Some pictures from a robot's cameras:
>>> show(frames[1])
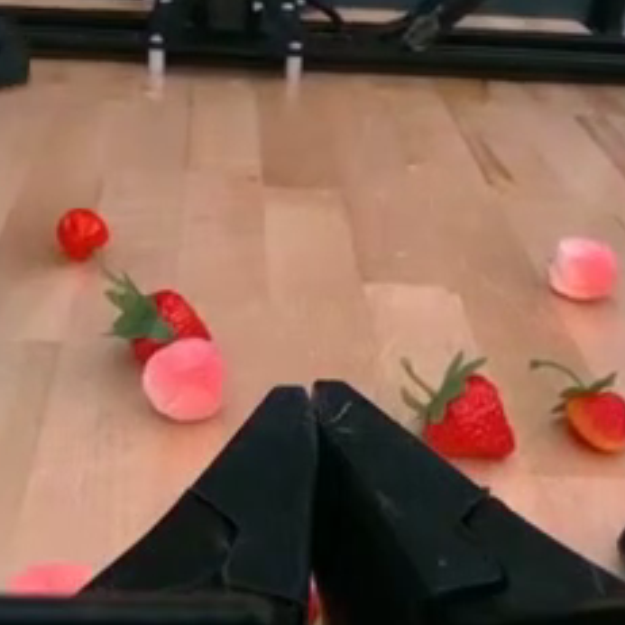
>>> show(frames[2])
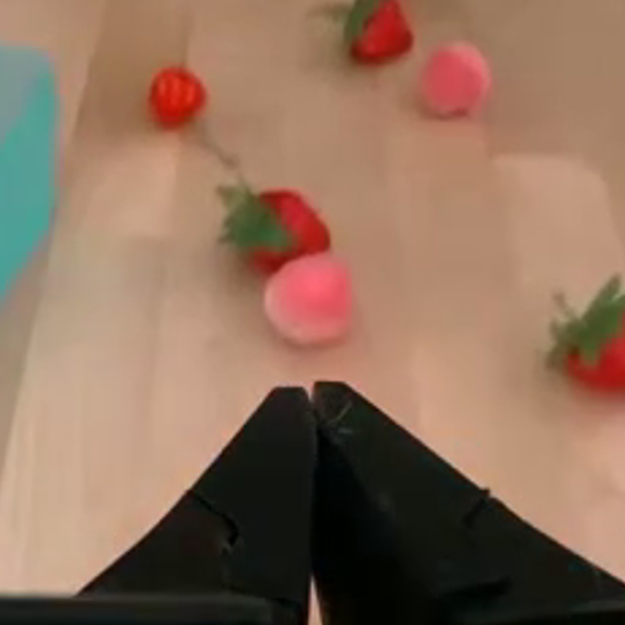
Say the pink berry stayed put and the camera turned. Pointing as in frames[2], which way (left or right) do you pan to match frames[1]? right
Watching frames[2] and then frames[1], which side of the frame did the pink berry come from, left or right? right
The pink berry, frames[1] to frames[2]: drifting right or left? right
